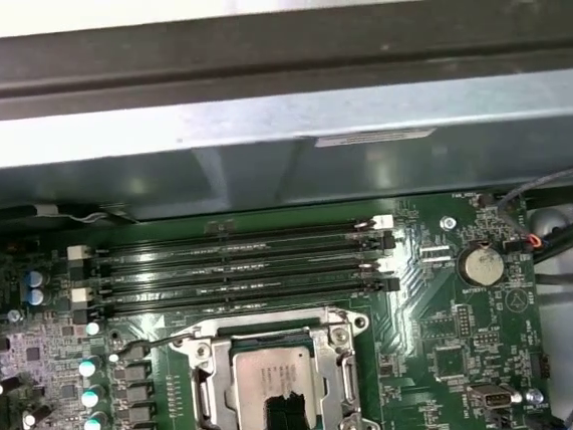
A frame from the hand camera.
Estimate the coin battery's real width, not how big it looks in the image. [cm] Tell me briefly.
The coin battery: about 2.3 centimetres.

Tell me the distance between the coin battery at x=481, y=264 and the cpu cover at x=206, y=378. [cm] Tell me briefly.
Around 15.2 centimetres, point to point.

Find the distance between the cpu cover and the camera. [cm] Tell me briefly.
Depth: 20.1 centimetres.

